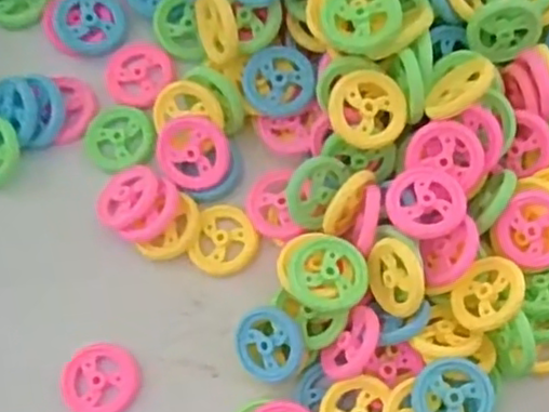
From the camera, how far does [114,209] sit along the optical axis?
1.007 feet

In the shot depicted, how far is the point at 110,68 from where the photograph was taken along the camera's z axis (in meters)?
0.335

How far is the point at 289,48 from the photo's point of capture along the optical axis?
0.305m

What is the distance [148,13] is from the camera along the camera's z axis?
1.117 feet

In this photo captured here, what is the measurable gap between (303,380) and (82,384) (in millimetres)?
88

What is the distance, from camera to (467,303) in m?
0.259

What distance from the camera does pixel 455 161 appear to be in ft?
0.890

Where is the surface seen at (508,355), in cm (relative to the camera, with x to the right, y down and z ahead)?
(9.0, 5.7, 25.6)

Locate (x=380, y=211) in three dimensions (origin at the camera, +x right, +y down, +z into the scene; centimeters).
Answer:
(4.1, 0.2, 26.7)

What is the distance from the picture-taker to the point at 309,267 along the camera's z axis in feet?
0.870

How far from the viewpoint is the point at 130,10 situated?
0.342m

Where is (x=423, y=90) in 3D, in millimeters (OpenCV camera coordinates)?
(58, -44, 272)

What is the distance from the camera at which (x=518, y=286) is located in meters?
0.249
